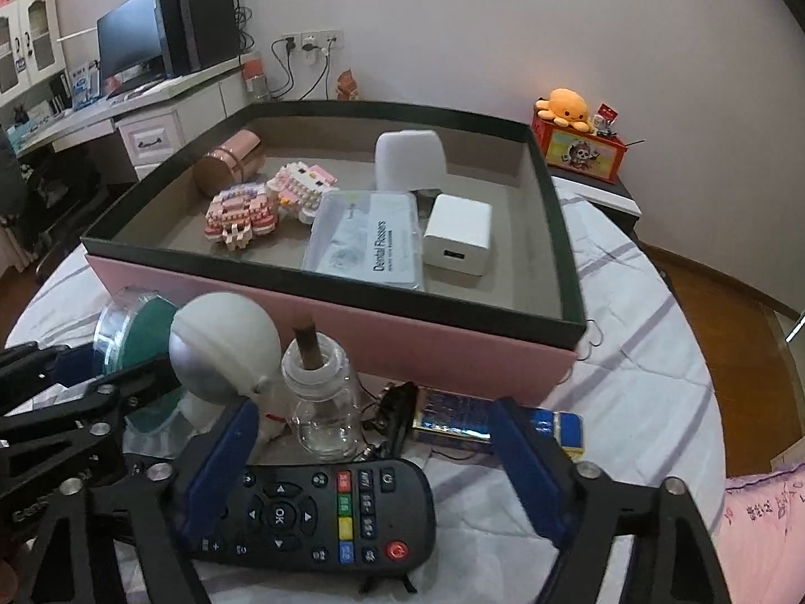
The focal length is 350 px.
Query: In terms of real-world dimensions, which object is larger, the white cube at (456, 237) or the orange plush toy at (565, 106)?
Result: The orange plush toy.
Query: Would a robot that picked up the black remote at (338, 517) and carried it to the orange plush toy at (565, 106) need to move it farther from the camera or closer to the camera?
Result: Farther.
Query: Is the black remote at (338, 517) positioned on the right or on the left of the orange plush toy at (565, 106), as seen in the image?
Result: Left.
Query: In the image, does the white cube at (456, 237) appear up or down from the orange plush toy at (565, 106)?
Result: Down.
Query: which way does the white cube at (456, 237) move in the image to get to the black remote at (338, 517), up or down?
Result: Down.
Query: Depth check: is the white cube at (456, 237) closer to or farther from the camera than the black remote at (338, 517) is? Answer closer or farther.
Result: Farther.
